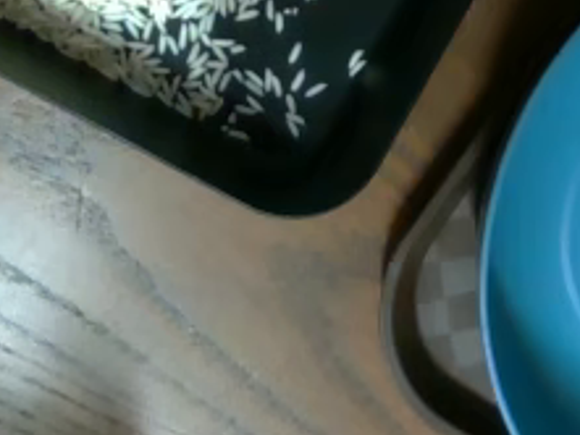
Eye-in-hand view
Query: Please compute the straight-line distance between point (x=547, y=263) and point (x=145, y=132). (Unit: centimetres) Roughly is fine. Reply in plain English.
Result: In the real scene, point (x=547, y=263) and point (x=145, y=132) are separated by 13 centimetres, point to point.
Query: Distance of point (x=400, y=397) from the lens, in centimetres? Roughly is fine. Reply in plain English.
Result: Measured from the camera, point (x=400, y=397) is 28 centimetres away.
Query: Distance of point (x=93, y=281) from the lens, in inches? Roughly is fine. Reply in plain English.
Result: The distance between the lens and point (x=93, y=281) is 10 inches.
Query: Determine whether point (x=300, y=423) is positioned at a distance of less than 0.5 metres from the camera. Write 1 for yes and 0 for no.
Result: 1
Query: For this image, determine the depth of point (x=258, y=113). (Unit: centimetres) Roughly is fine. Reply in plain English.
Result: The distance from the camera to point (x=258, y=113) is 26 centimetres.
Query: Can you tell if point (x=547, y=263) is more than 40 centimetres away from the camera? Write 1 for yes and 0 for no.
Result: 0
